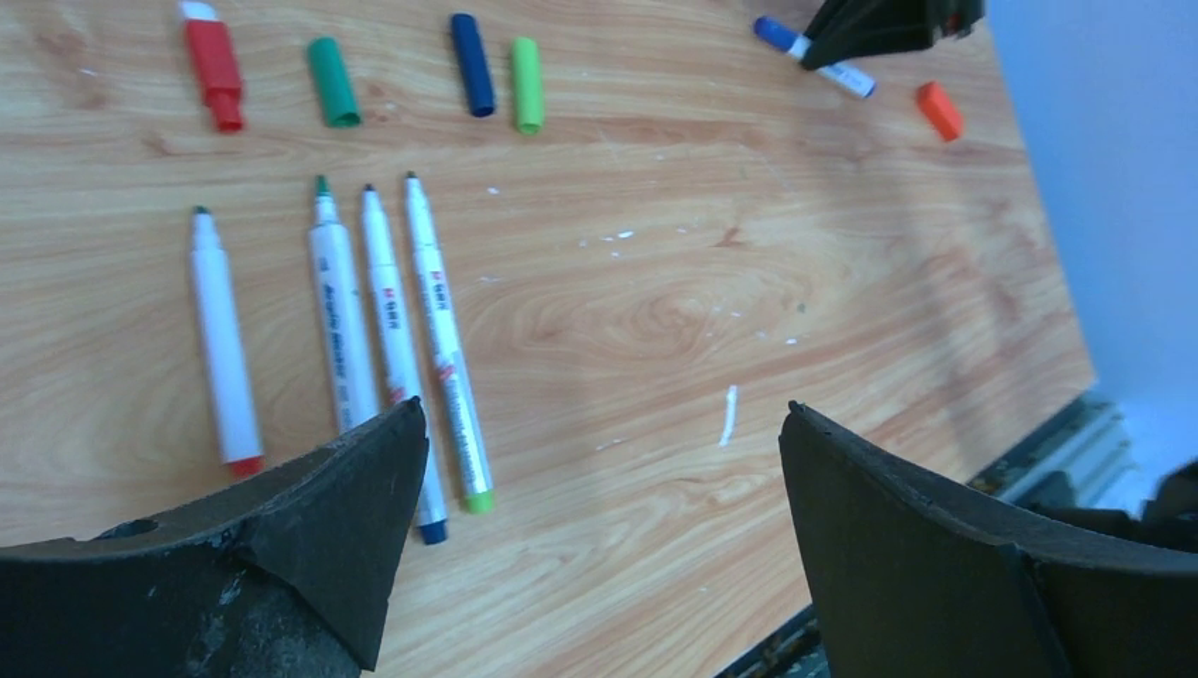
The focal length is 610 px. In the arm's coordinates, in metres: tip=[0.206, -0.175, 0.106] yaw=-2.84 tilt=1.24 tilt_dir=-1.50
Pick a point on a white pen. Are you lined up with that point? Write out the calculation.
White pen: pixel (235, 417)
Spot straight below the gripper: (460, 447)
Offset right in the image ≈ -0.073 m
Offset up in the image ≈ 0.004 m
Image right, in the arm's axes = (cos(yaw), sin(yaw)) = (cos(-2.84), sin(-2.84)) = (-0.955, -0.297)
Image up, in the arm's axes = (-sin(yaw), cos(yaw)) = (0.297, -0.955)
Move = offset right × image right + offset up × image up = -0.073 × (-0.955, -0.297) + 0.004 × (0.297, -0.955) = (0.071, 0.018) m
Goal = tip + move = (0.206, -0.175) + (0.071, 0.018) = (0.277, -0.157) m
Length of the move = √(0.071² + 0.018²) = 0.073 m
Lined up (within 0.02 m)? 0.073 ≥ 0.02, so no
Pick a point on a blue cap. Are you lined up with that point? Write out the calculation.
Blue cap: pixel (485, 112)
Spot straight below the gripper: (460, 447)
Offset right in the image ≈ -0.001 m
Offset up in the image ≈ 0.143 m
Image right, in the arm's axes = (cos(yaw), sin(yaw)) = (cos(-2.84), sin(-2.84)) = (-0.955, -0.297)
Image up, in the arm's axes = (-sin(yaw), cos(yaw)) = (0.297, -0.955)
Move = offset right × image right + offset up × image up = -0.001 × (-0.955, -0.297) + 0.143 × (0.297, -0.955) = (0.043, -0.136) m
Goal = tip + move = (0.206, -0.175) + (0.043, -0.136) = (0.249, -0.311) m
Length of the move = √(0.043² + (-0.136)²) = 0.143 m
Lined up (within 0.02 m)? 0.143 ≥ 0.02, so no
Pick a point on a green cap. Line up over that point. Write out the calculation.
Green cap: pixel (327, 64)
Spot straight below the gripper: (460, 447)
Offset right in the image ≈ -0.065 m
Offset up in the image ≈ 0.132 m
Image right, in the arm's axes = (cos(yaw), sin(yaw)) = (cos(-2.84), sin(-2.84)) = (-0.955, -0.297)
Image up, in the arm's axes = (-sin(yaw), cos(yaw)) = (0.297, -0.955)
Move = offset right × image right + offset up × image up = -0.065 × (-0.955, -0.297) + 0.132 × (0.297, -0.955) = (0.101, -0.107) m
Goal = tip + move = (0.206, -0.175) + (0.101, -0.107) = (0.307, -0.282) m
Length of the move = √(0.101² + (-0.107)²) = 0.147 m
Lined up already (within 0.02 m)? 0.147 ≥ 0.02, so no
